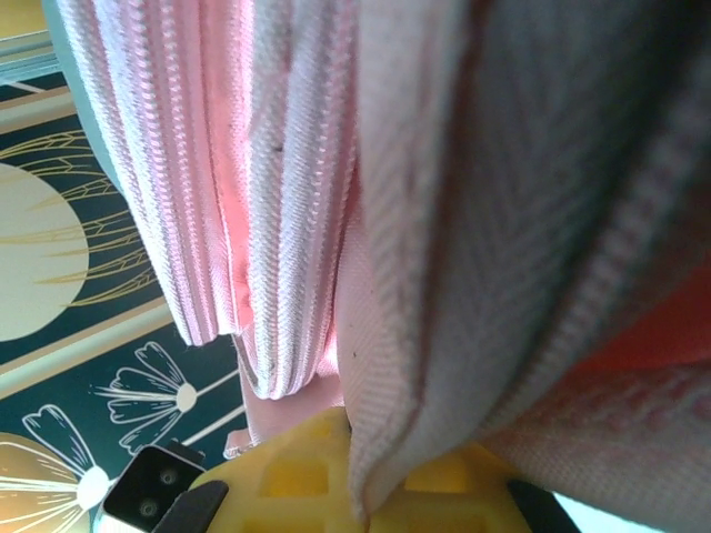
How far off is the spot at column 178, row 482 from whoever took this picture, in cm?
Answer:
About 23.3 cm.
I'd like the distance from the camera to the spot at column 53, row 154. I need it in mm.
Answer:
About 645 mm.
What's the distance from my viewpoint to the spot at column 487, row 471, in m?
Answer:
About 0.064 m.
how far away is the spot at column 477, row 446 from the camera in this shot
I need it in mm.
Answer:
About 71 mm.
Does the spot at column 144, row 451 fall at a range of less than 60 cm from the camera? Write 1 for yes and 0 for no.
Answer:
1
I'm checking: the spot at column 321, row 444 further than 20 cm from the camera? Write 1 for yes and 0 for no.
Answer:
0
